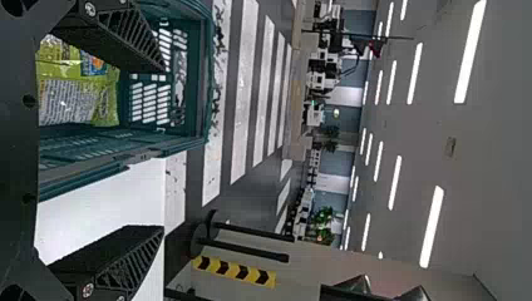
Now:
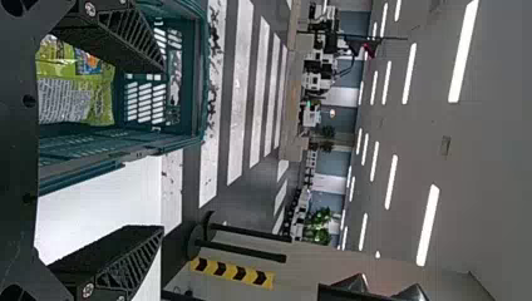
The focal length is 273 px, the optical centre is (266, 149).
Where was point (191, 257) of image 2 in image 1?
[193, 256]
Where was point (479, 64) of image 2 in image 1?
[486, 65]
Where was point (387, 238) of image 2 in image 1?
[390, 239]
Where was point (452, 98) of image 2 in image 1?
[458, 99]
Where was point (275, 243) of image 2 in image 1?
[277, 243]
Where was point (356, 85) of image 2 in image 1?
[361, 85]
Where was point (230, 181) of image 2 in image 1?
[233, 180]
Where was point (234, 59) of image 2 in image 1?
[238, 59]
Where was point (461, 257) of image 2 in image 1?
[465, 259]
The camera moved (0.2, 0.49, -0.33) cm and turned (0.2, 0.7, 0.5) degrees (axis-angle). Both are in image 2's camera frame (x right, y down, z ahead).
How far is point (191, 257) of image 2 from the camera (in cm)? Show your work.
Match in image 1: (193, 256)
Lens distortion: small
Without the rotation = (193, 256) rotated by (-0.2, -0.7, -0.5) degrees = (190, 258)
Parallax in x = 190 - 191 = -1 px, too small to triangulate
Depth by eye: about 249.4 cm
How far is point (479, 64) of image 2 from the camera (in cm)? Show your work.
Match in image 1: (486, 65)
Lens distortion: small
Without the rotation = (486, 65) rotated by (-0.2, -0.7, -0.5) degrees = (480, 65)
Parallax in x = 480 - 479 = 1 px, too small to triangulate
Depth by eye: about 302.8 cm
